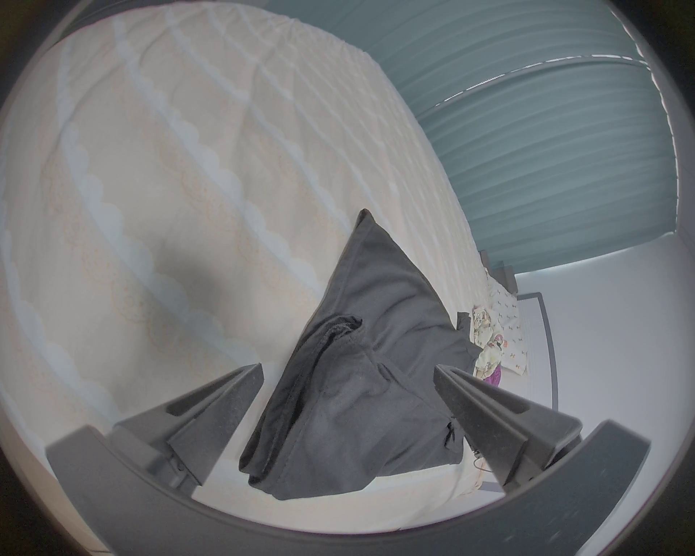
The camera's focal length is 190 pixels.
Of pixel (393, 294) and pixel (341, 338), the lower depth value goes to pixel (341, 338).
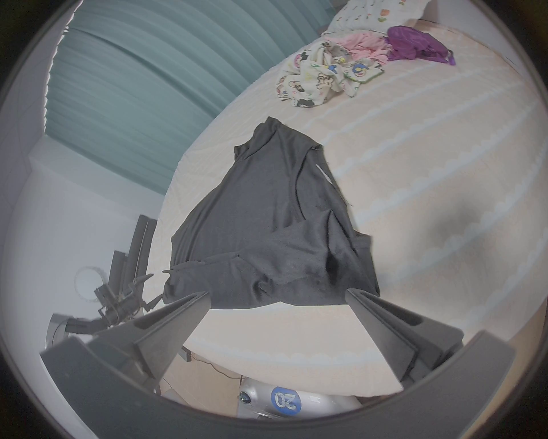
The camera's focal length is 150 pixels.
Of pixel (260, 293) and pixel (251, 216), the lower depth value goes to pixel (260, 293).
